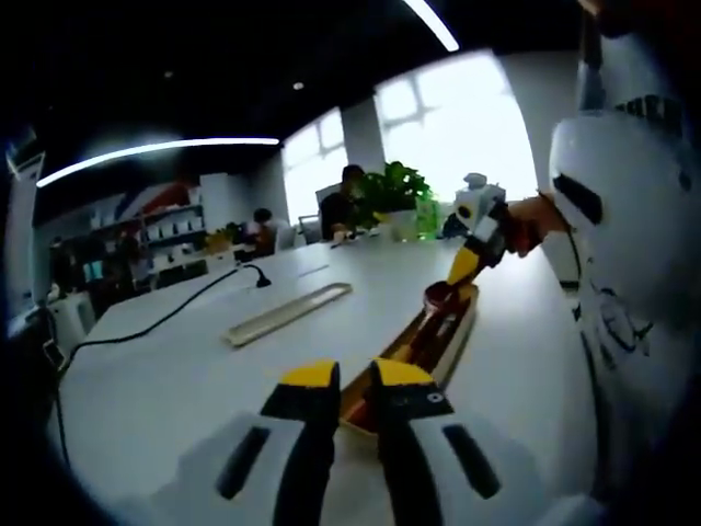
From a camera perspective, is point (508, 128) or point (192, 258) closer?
point (508, 128)

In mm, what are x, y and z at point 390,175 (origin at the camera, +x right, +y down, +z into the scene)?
(151, -384, 970)

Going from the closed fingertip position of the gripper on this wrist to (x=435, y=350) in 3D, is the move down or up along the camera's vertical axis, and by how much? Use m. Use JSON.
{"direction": "down", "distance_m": 0.031}

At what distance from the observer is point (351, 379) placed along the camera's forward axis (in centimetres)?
17.4

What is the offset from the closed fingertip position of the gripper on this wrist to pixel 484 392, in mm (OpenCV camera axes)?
(94, 43, 1)

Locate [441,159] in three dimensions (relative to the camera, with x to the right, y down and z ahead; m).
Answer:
(0.975, -1.170, 2.315)

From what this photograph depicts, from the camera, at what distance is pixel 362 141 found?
294.8 cm

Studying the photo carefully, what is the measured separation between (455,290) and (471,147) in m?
2.466

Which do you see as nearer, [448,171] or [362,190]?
[362,190]

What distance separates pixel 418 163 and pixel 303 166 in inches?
89.51

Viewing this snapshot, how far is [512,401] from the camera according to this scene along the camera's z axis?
4.19 inches

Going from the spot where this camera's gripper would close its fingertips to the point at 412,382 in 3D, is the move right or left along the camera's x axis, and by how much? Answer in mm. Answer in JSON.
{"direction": "right", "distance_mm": 25}

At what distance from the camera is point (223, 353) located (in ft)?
0.752

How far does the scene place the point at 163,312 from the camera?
0.397 metres

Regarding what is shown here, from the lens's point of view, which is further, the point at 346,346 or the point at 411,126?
the point at 411,126

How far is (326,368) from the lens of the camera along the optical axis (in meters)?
0.099

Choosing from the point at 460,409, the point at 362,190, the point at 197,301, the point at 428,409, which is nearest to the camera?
the point at 428,409

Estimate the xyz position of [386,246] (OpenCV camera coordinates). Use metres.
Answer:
(0.118, -0.063, 0.916)

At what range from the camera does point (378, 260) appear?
0.654 m

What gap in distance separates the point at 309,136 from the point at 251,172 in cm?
262.9

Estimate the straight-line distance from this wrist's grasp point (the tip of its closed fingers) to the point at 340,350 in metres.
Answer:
0.109

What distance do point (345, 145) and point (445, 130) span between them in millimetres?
1550

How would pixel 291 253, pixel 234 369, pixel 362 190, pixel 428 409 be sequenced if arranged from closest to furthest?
pixel 428 409 → pixel 234 369 → pixel 362 190 → pixel 291 253

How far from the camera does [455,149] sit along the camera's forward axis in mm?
2169

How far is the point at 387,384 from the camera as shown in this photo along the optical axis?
82mm

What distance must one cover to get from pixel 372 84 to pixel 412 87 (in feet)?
2.128

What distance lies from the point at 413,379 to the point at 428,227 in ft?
2.930
